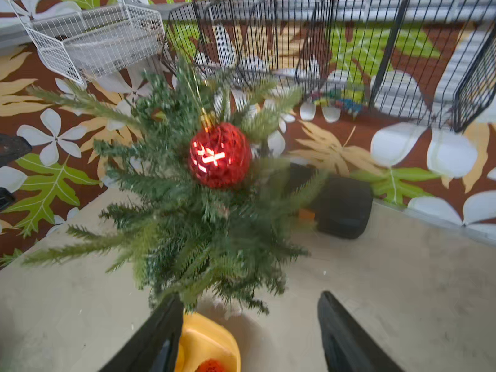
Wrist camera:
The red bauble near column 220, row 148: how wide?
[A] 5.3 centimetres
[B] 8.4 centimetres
[A]
